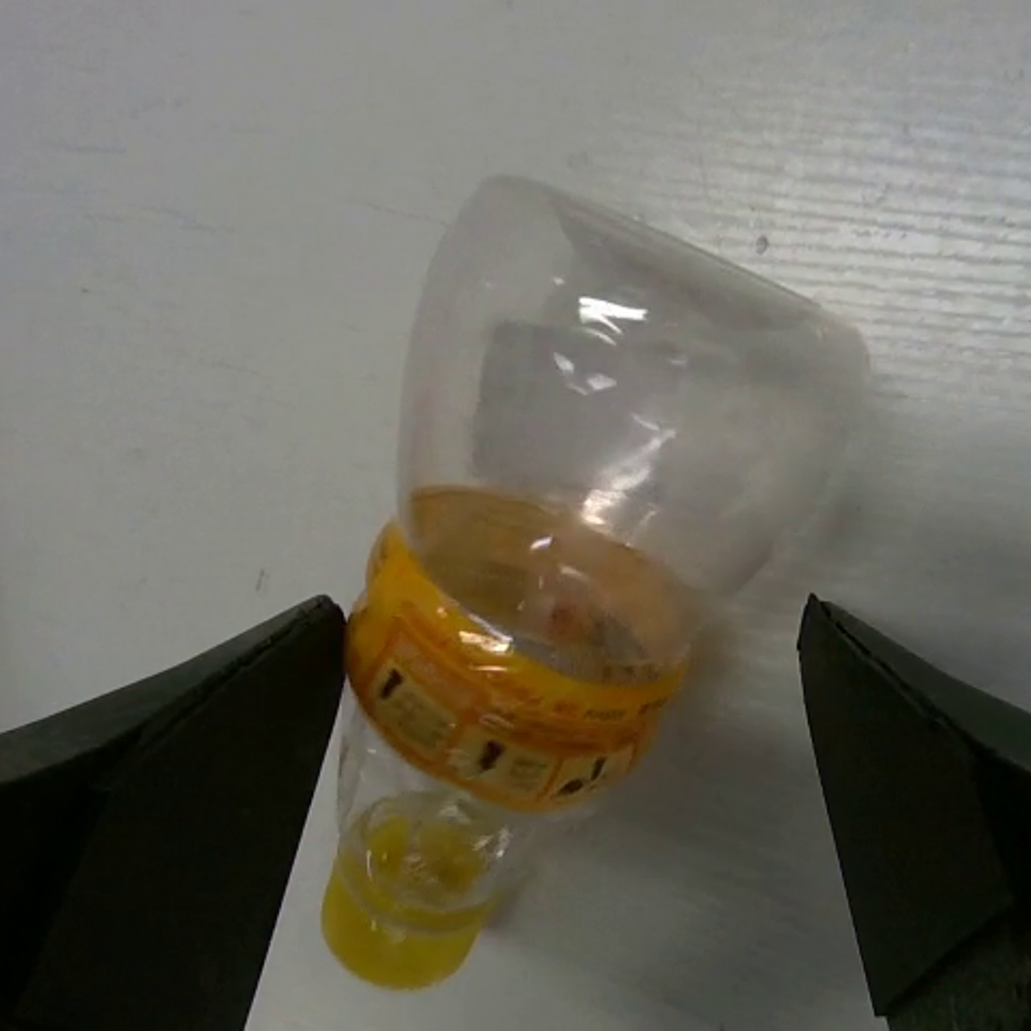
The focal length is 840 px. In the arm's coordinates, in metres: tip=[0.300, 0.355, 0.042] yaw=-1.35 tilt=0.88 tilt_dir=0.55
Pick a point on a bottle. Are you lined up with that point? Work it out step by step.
Bottle: pixel (630, 409)
Spot straight below the gripper: (573, 621)
Offset right in the picture ~ 0.002 m
Offset up in the picture ~ 0.038 m
Picture right, in the arm's axes = (cos(yaw), sin(yaw)) = (cos(-1.35), sin(-1.35)) = (0.219, -0.976)
Picture up, in the arm's axes = (-sin(yaw), cos(yaw)) = (0.976, 0.219)
Move = offset right * picture right + offset up * picture up = 0.002 * (0.219, -0.976) + 0.038 * (0.976, 0.219) = (0.038, 0.006) m
Target = tip + move = (0.300, 0.355) + (0.038, 0.006) = (0.338, 0.361) m
Length of the move = sqrt(0.038**2 + 0.006**2) = 0.038 m
Lined up (within 0.02 m)? 0.038 >= 0.02, so no
